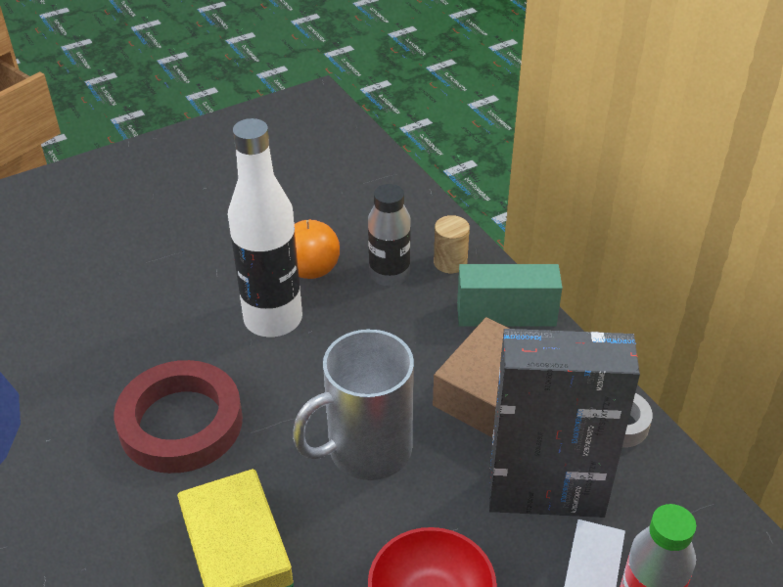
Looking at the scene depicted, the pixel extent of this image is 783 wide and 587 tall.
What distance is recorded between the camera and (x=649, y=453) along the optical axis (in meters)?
0.93

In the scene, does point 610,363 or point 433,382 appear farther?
point 433,382

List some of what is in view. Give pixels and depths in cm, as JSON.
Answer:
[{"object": "bottle", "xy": [389, 237], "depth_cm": 104.3}, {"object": "cylinder", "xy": [450, 244], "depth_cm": 107.5}]

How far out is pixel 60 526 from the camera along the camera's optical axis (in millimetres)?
882

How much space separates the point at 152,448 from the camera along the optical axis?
0.91 m

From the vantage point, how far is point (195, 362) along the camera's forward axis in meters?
0.98

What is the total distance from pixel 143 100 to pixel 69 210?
1510 millimetres

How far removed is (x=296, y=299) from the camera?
102.6 centimetres

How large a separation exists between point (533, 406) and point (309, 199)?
0.49 meters

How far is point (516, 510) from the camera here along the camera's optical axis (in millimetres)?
885

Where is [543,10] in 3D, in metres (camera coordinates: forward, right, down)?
(1.473, 0.216, -0.402)

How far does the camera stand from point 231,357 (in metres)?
1.02

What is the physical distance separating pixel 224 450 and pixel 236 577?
5.92 inches

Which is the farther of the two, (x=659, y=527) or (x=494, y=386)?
(x=494, y=386)

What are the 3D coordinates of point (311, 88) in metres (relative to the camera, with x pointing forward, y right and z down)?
(1.358, -0.104, -0.268)

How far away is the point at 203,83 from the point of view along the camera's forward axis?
2669 mm

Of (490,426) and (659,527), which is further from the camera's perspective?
(490,426)

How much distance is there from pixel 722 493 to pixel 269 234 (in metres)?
0.46
